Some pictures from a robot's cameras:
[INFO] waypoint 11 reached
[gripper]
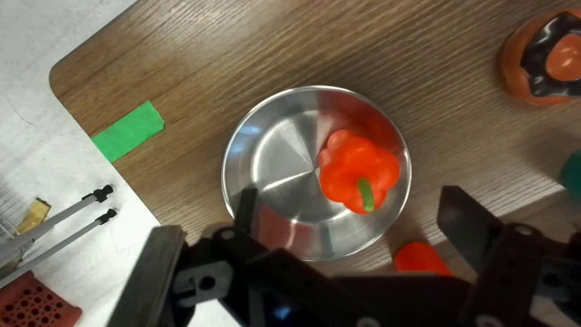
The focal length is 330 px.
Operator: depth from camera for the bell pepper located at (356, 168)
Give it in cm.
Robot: 20.8 centimetres
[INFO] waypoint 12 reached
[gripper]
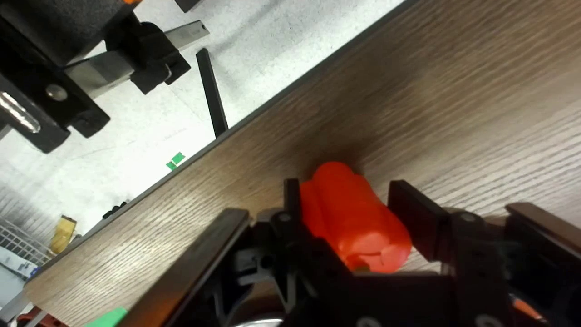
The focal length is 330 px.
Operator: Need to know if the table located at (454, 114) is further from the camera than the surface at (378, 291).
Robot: yes
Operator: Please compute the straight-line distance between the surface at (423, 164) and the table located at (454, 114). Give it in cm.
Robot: 3.1 centimetres
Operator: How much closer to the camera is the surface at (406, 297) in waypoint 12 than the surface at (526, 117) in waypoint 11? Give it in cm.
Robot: 16.2 centimetres
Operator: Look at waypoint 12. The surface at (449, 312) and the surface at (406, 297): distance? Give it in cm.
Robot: 1.0 centimetres
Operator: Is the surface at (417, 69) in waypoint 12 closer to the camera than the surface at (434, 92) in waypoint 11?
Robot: yes
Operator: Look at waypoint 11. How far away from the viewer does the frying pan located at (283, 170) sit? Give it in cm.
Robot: 27.1 centimetres
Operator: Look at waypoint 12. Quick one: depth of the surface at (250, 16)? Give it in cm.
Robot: 84.7 centimetres
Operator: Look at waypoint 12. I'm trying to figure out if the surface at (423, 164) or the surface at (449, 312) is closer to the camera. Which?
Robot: the surface at (449, 312)
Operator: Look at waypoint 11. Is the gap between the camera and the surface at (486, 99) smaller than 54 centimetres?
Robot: yes
